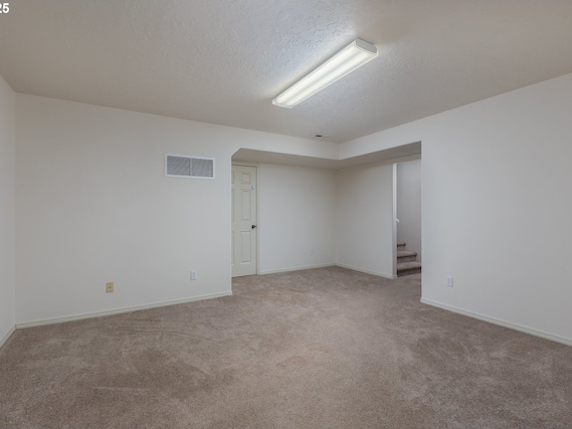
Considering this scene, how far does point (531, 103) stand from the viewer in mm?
2782

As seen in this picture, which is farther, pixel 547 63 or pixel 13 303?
pixel 13 303

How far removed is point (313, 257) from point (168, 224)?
11.0ft

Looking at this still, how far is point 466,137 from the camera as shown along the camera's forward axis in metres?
3.31

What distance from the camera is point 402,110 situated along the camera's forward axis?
3436 millimetres

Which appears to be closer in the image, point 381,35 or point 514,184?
point 381,35

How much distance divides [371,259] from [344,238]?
847 mm

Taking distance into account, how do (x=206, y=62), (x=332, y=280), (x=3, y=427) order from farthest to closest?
(x=332, y=280)
(x=206, y=62)
(x=3, y=427)

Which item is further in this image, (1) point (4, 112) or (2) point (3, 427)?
(1) point (4, 112)

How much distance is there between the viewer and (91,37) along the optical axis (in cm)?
201

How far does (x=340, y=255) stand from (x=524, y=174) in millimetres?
3884

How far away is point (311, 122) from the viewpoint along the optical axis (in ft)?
12.8

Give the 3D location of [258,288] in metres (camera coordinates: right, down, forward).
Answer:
(-0.43, 1.19, 4.46)

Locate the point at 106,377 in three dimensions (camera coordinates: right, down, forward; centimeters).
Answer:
(-133, 120, 205)

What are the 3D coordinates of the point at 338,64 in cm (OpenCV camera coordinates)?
(43, -123, 229)

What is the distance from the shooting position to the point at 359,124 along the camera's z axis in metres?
3.99

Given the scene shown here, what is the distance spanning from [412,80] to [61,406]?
3720 millimetres

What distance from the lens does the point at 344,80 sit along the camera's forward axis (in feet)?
8.73

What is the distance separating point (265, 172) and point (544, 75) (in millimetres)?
4079

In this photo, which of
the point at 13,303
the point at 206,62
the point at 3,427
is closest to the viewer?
the point at 3,427

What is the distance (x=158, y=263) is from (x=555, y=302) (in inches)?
170

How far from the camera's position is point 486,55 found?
7.33 ft

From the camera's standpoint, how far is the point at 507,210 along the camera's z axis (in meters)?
2.97
